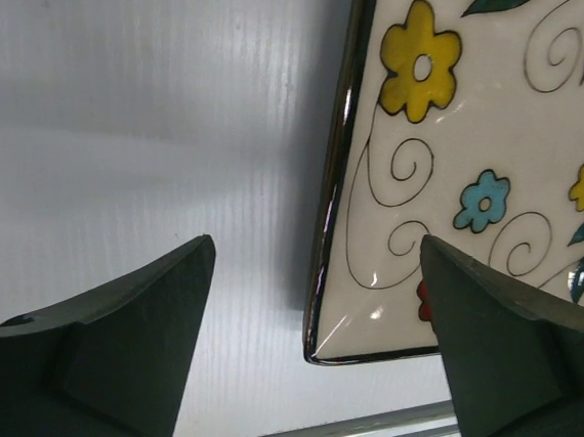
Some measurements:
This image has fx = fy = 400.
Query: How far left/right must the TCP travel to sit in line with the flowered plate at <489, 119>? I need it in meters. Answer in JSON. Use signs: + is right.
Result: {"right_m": 0.085}
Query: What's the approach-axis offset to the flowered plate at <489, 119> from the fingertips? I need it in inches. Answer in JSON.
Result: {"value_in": 2.9}
